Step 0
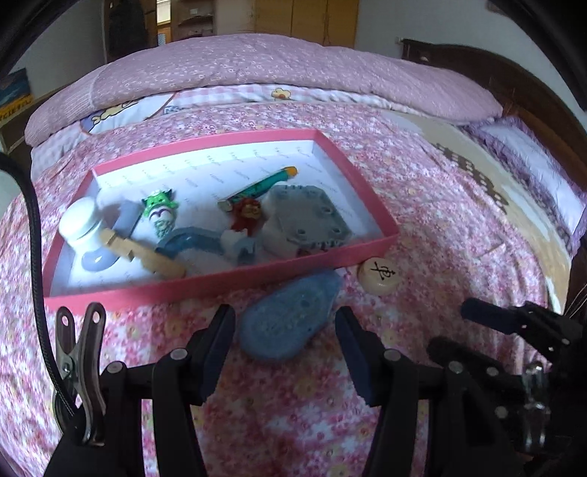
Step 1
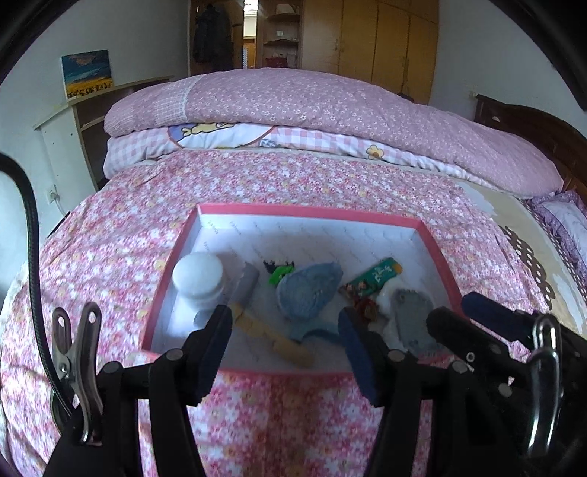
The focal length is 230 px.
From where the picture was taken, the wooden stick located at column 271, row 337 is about 15.7cm away.
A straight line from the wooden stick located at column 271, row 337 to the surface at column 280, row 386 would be 4.0cm long.
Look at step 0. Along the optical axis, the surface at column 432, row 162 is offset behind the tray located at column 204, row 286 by 20.7cm.
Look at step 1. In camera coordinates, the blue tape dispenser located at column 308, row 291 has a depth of 17.9cm.
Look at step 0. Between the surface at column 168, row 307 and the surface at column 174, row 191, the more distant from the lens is the surface at column 174, row 191.
